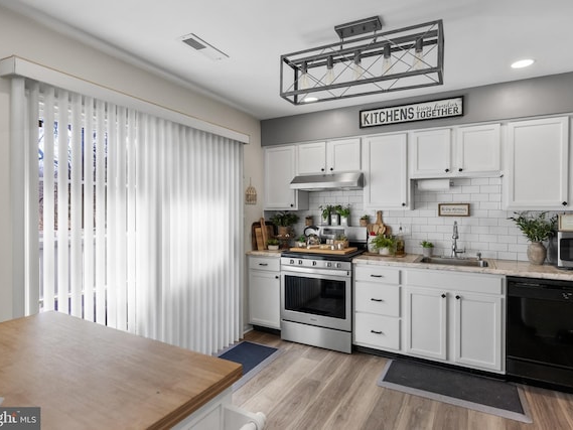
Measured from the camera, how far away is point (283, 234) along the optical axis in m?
4.22

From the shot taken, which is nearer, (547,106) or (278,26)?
(278,26)

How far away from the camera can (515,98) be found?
117 inches

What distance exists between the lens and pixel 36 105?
2.05 m

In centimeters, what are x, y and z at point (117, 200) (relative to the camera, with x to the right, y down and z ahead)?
(-126, -10, 254)

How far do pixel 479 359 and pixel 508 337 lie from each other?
300mm

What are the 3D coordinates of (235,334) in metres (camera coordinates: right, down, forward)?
(-0.56, 1.32, 3.74)

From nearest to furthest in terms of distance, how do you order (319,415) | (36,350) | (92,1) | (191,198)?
(36,350)
(92,1)
(319,415)
(191,198)

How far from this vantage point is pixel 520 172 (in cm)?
296

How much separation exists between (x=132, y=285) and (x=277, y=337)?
6.02 feet

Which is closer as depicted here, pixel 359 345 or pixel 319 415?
pixel 319 415

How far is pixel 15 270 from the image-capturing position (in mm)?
1968

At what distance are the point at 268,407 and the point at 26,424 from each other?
6.97ft

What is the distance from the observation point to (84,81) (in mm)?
2208

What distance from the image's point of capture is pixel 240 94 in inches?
135

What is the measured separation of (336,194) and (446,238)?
1.32 m

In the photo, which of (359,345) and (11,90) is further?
(359,345)

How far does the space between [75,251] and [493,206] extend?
367cm

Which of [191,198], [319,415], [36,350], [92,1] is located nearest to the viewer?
[36,350]

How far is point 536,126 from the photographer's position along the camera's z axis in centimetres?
292

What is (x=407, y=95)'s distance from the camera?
11.1 feet

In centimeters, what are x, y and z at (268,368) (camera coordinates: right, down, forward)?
(-17, 142, 314)

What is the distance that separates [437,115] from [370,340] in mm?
2324
